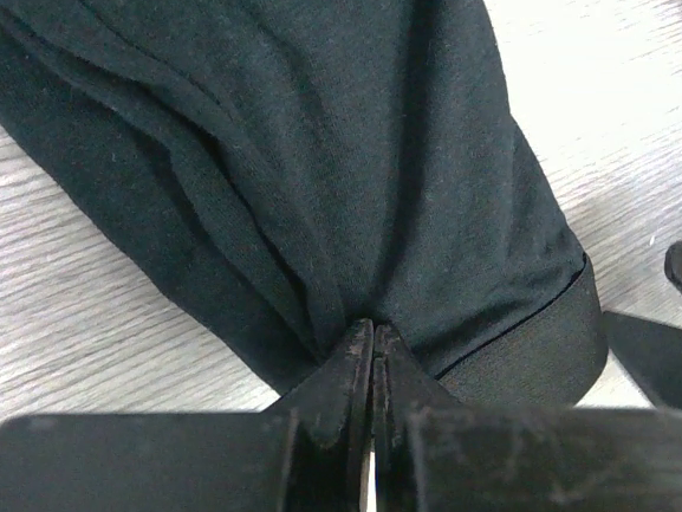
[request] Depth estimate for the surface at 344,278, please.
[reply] 133 millimeters
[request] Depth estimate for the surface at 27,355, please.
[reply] 117 millimeters
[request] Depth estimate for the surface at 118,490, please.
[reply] 32 millimeters
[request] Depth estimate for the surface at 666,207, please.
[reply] 195 millimeters
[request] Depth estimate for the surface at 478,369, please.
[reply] 143 millimeters
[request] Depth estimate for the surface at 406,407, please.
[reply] 81 millimeters
